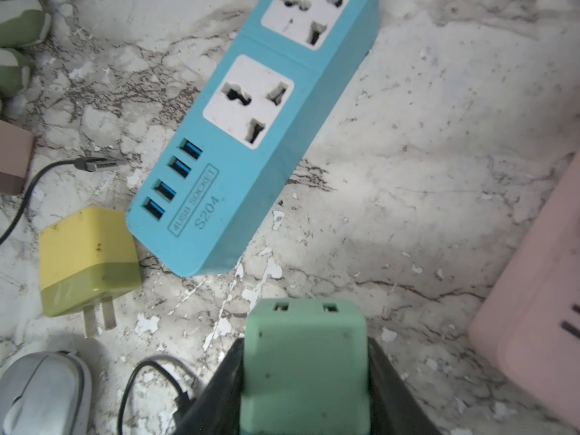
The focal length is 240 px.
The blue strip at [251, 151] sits 107 mm from the camera.
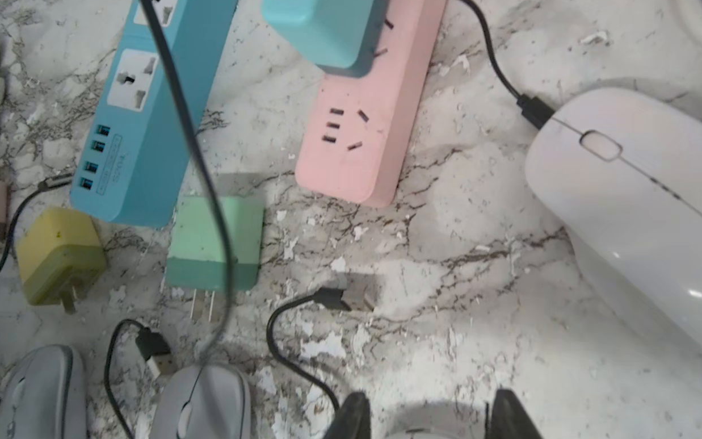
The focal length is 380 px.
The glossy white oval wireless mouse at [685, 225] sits 110 mm from the camera.
